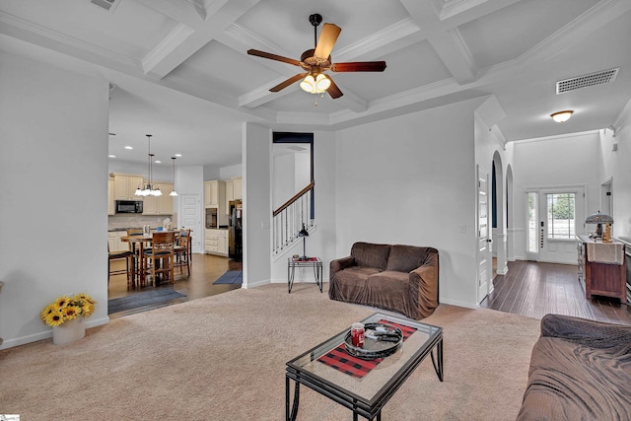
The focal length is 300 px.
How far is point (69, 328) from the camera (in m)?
3.004
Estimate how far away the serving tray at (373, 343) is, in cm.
200.4
